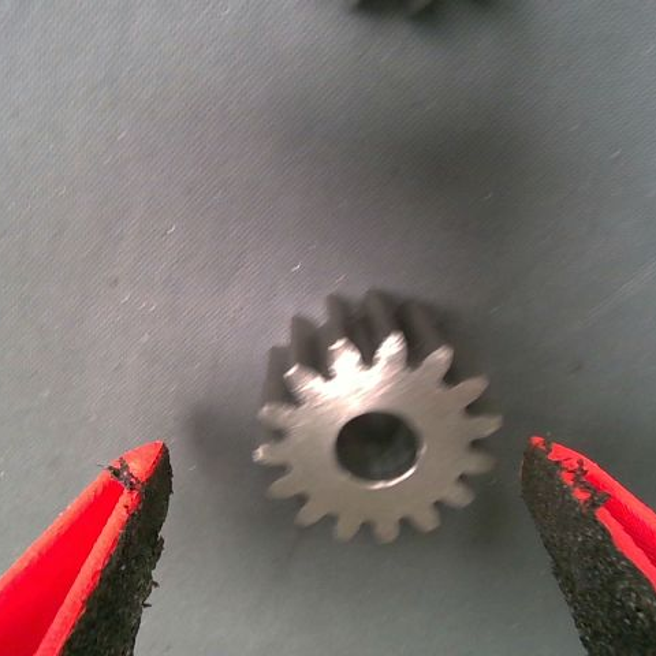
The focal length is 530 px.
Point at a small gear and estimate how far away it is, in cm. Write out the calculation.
Location: (377, 431)
Edges: (305, 495), (450, 350)
Apparent size = sqrt((450 - 305)^2 + (495 - 350)^2) = 205 px
True size: about 3.7 cm
Distance = focal length * true size / apparent size = 530 * 3.7 / 205 = 9.6 cm
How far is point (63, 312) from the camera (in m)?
0.11
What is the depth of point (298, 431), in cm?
9.1
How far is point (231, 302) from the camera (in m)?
0.11
